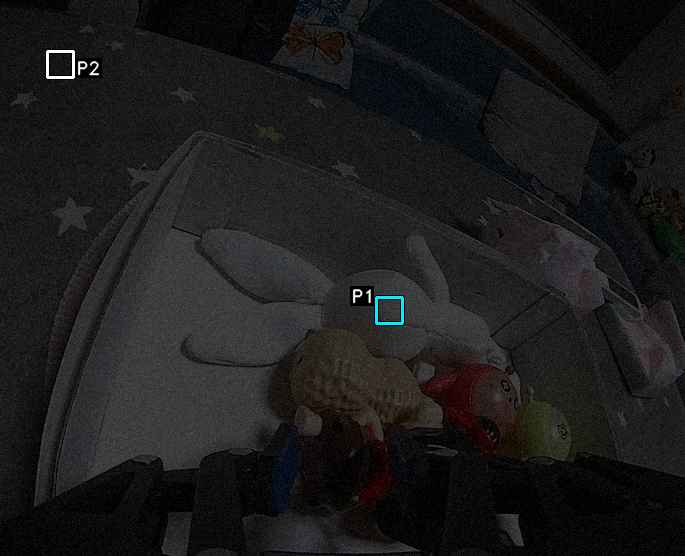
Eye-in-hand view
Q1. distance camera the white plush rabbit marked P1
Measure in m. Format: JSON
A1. {"value_m": 0.219}

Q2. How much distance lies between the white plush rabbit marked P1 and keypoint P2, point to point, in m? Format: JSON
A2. {"value_m": 0.352}

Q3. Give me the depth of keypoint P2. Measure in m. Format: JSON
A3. {"value_m": 0.294}

